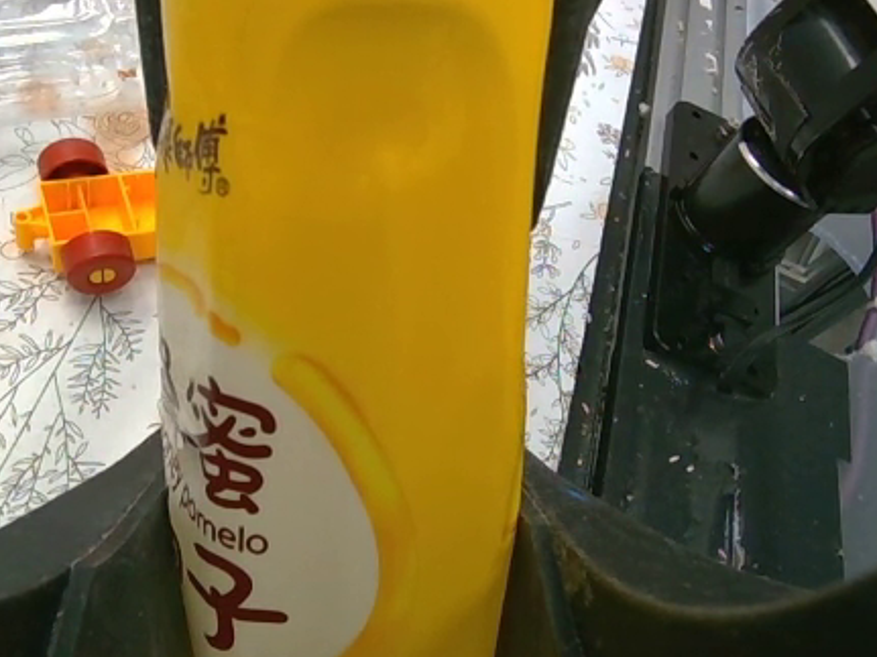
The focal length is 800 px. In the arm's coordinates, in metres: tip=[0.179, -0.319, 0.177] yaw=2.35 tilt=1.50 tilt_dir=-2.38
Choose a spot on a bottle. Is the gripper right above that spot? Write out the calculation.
Bottle: at (351, 139)
Going straight down, the gripper lands at: (342, 425)
Error right in the picture ≈ -0.021 m
Error up in the picture ≈ -0.019 m (as if seen from straight overhead; perspective puts the point's pixel above the landing spot)
Picture right, in the arm's axes = (cos(yaw), sin(yaw)) = (cos(2.35), sin(2.35)) = (-0.703, 0.711)
Picture up, in the arm's axes = (-sin(yaw), cos(yaw)) = (-0.711, -0.703)
Move = error right * picture right + error up * picture up = -0.021 * (-0.703, 0.711) + (-0.019) * (-0.711, -0.703) = (0.028, -0.002) m
Goal = tip + move = (0.179, -0.319) + (0.028, -0.002) = (0.207, -0.321) m
Distance to move = sqrt(0.028^2 + (-0.002)^2) = 0.028 m
Lined up (within 0.02 m)? 0.028 >= 0.02, so no
